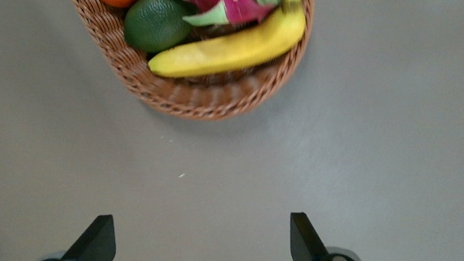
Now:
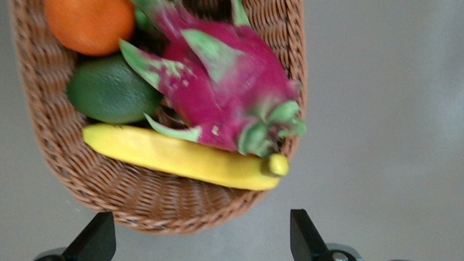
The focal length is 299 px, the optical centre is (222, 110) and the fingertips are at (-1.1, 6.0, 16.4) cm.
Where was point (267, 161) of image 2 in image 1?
out of view
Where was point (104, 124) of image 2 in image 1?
[160, 52]
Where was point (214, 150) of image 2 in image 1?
[247, 28]
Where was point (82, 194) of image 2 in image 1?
[165, 106]
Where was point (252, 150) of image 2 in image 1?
out of view
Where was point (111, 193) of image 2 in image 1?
[187, 100]
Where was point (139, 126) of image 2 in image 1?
[186, 42]
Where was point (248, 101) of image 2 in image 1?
out of view
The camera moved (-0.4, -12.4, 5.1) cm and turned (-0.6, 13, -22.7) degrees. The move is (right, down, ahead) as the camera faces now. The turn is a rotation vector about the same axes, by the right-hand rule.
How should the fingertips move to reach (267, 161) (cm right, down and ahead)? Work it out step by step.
Match in image 1: out of view, so can't triangulate
Estimated depth ≈ 22.2 cm
Right of the camera = (x − centre x) × depth ÷ focal length = (267 − 222) × 22.2 ÷ 299 = 3.3 cm
Down from the camera = (y − centre y) × depth ÷ focal length = (161 − 110) × 22.2 ÷ 299 = 3.8 cm
Offset = (right, down, depth) − fingertips = (3.3, 3.8, 22.2) − (-1.1, 6.0, 16.4) = (4.4, -2.2, 5.8) cm
Between the fingers? no
